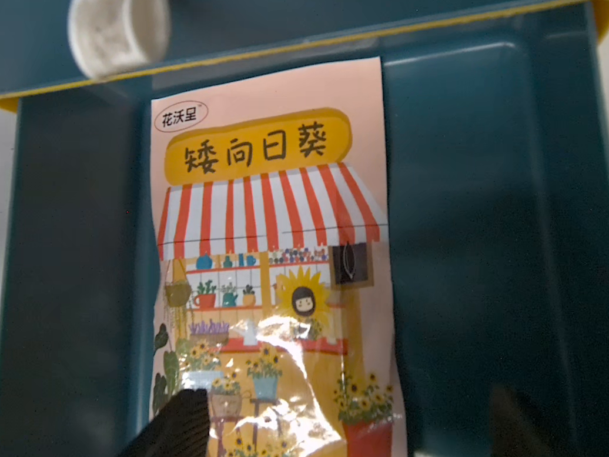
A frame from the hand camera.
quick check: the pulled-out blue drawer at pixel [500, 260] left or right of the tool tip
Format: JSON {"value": "right"}
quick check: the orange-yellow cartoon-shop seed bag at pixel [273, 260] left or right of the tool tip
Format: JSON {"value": "left"}
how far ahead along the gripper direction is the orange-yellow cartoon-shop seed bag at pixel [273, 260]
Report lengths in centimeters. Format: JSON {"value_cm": 7.2}
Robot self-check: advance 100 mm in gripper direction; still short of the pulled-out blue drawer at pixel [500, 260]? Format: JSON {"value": false}
